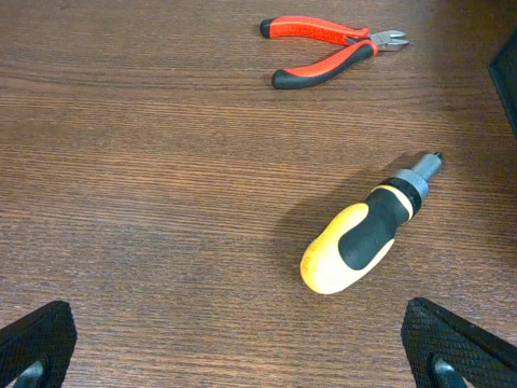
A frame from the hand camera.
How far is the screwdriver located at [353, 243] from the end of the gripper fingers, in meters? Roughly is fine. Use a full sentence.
The gap from the gripper tips to the screwdriver located at [353, 243] is around 0.09 m.
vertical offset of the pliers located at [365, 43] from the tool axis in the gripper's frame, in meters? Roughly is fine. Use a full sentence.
The gripper's vertical error to the pliers located at [365, 43], expressed in its own frame, is 0.06 m up.
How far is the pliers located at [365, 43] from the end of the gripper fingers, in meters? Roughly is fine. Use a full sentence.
The gap from the gripper tips to the pliers located at [365, 43] is around 0.23 m.
